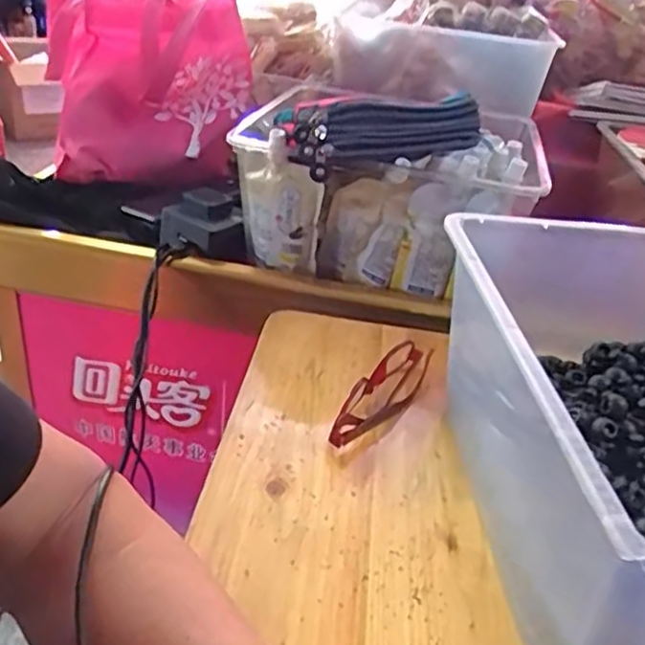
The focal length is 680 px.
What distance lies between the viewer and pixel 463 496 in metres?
0.437

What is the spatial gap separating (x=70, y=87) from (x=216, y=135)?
17.9 centimetres

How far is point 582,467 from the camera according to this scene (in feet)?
0.835

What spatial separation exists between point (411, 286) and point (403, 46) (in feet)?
1.135

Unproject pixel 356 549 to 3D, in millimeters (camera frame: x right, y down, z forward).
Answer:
(20, 130, 390)

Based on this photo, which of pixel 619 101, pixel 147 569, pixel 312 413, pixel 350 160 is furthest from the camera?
pixel 619 101

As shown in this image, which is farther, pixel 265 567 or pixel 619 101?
pixel 619 101

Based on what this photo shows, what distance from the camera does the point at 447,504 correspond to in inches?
16.81

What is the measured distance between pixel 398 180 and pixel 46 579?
17.46 inches

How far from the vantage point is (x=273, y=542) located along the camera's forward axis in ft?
1.281

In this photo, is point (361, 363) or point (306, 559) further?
point (361, 363)

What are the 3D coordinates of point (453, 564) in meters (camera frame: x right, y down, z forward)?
(0.075, 0.138, 0.388)

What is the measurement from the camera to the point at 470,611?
14.32 inches

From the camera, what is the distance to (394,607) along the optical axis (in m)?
0.359

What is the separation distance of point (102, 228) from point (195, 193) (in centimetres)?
10.9

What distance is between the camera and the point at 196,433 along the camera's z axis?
2.592ft

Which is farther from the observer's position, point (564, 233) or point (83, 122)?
point (83, 122)

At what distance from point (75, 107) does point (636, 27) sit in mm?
816

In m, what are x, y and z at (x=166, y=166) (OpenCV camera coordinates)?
(-0.189, -0.189, 0.821)

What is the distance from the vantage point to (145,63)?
2.578ft

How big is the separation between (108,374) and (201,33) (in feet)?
1.313

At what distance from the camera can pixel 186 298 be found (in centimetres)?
68.3

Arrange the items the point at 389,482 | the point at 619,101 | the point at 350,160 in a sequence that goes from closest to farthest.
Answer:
the point at 389,482 < the point at 350,160 < the point at 619,101
